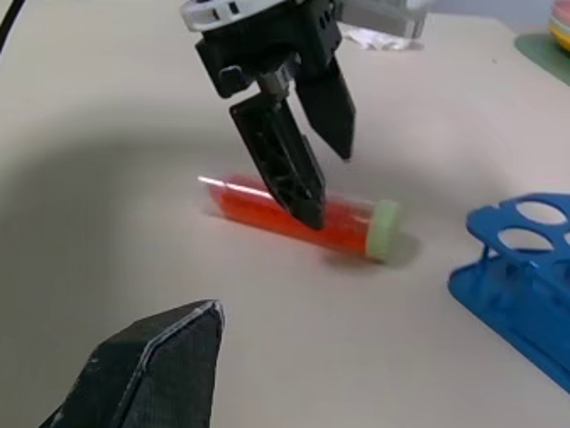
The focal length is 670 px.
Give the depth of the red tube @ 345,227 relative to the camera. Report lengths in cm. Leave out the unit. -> 36.0
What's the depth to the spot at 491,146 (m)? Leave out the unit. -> 0.514
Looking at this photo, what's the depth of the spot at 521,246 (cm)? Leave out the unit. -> 33.5
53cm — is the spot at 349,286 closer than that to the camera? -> Yes.
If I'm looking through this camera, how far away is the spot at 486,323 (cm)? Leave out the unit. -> 32.8
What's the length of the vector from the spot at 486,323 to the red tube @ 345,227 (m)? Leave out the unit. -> 0.090
